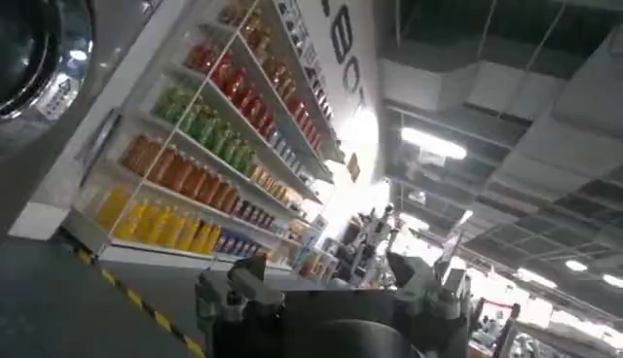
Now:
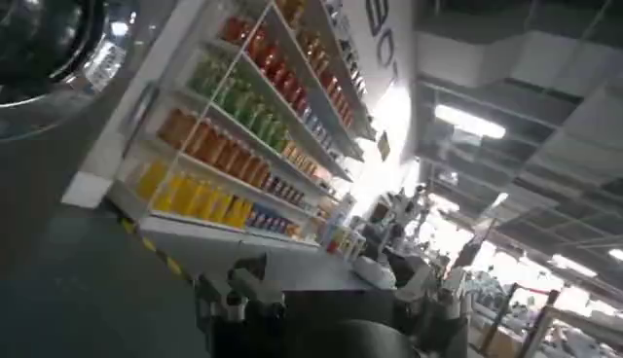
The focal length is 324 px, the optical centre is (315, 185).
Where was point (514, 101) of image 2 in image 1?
[472, 124]
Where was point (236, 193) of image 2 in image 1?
[203, 218]
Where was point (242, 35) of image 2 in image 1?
[208, 63]
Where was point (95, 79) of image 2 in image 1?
[48, 110]
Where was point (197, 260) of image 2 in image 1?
[160, 290]
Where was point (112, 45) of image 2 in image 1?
[67, 77]
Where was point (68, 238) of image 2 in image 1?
[15, 274]
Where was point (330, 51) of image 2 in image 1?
[296, 78]
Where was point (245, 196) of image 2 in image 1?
[213, 222]
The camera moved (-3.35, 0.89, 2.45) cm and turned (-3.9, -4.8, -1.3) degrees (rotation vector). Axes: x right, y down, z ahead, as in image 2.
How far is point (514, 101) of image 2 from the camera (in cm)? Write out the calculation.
Match in image 1: (472, 124)
Lens distortion: small
Corrected for the turn = (472, 124) rotated by (3.9, 4.8, 1.3) degrees = (512, 102)
Shift in x = 512 - 514 = -2 px, too small to triangulate
Depth ≈ 491.1 cm
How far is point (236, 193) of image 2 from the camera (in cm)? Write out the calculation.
Match in image 1: (203, 218)
Lens distortion: small
Corrected for the turn = (203, 218) rotated by (3.9, 4.8, 1.3) degrees = (233, 193)
Shift in x = 233 - 236 = -3 px, too small to triangulate
Depth ≈ 249.4 cm
